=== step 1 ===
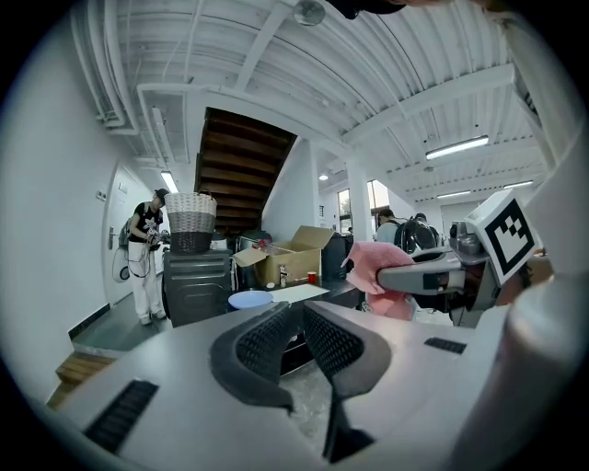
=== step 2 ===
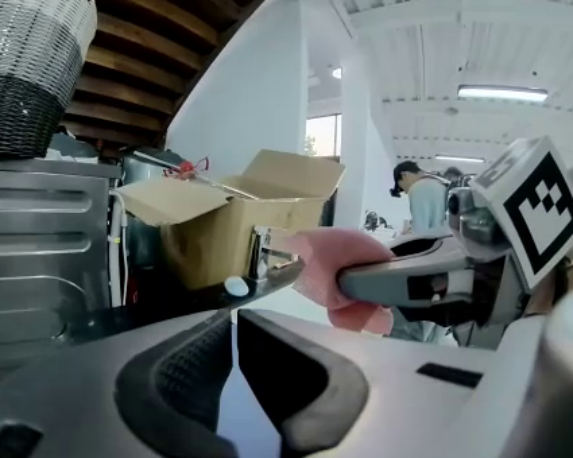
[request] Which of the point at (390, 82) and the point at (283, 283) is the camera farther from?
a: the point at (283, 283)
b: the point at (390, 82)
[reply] b
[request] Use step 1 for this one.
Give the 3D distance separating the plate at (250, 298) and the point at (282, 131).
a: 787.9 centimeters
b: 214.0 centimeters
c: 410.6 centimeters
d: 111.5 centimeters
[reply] b
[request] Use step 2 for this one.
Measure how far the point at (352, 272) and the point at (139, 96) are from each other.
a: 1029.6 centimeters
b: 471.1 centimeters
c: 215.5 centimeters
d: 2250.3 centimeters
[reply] c
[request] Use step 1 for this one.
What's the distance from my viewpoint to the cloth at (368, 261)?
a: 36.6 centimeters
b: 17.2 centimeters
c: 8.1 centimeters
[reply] b
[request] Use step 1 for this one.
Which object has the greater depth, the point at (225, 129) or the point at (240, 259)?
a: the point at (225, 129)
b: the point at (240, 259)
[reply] a
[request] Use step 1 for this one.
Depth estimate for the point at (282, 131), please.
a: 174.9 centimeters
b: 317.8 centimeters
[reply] a
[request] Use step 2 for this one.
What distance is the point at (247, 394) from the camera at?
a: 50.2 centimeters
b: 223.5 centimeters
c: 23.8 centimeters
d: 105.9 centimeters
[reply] c
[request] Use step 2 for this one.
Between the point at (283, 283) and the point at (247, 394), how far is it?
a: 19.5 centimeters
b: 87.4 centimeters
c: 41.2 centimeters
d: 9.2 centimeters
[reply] c
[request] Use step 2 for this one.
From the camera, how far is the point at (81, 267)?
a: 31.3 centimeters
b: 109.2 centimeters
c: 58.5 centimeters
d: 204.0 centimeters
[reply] a
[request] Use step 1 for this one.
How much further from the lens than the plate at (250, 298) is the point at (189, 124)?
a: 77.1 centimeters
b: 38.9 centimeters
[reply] b
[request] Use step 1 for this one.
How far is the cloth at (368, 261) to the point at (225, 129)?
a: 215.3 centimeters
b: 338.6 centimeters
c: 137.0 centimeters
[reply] a
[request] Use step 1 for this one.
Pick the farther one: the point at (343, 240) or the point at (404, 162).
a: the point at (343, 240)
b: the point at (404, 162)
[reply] b
